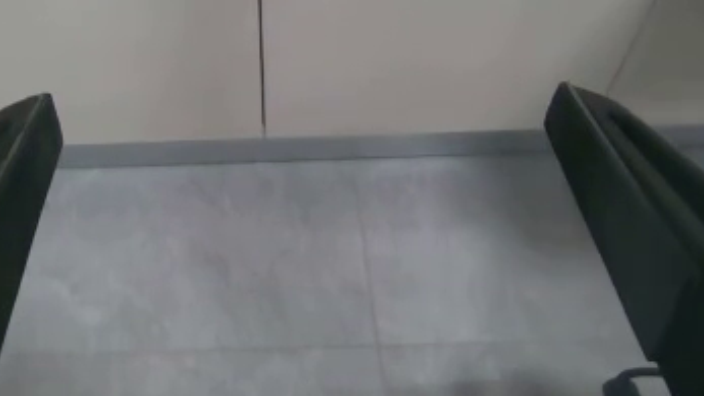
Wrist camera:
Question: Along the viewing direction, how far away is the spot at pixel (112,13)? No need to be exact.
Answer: 62cm

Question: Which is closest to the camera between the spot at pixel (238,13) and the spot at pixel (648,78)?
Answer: the spot at pixel (238,13)

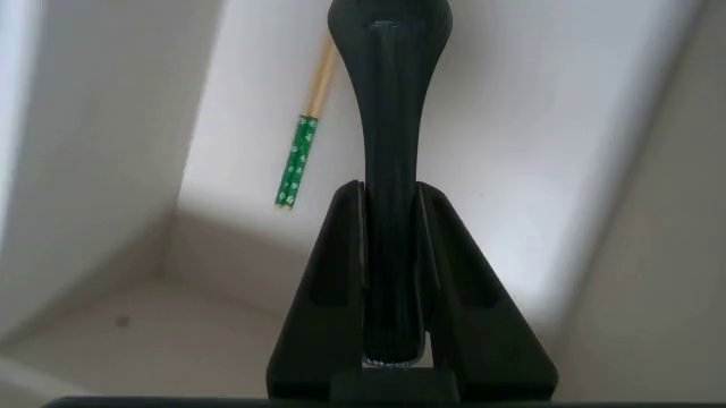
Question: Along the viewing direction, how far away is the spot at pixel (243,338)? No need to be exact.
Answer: 27cm

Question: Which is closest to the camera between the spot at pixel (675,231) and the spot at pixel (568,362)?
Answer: the spot at pixel (675,231)

